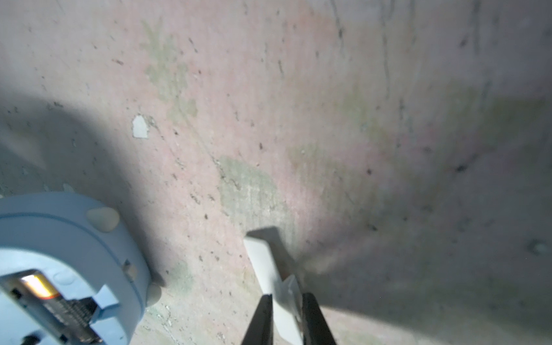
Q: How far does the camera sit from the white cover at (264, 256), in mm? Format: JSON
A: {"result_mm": 97}
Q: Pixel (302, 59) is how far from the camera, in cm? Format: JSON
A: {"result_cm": 6.6}
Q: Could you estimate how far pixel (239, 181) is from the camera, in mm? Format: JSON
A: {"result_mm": 92}
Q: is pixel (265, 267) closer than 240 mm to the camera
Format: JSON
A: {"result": true}
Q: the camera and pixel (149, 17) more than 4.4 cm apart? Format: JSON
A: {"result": true}
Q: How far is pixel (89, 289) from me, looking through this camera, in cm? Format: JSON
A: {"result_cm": 10.0}
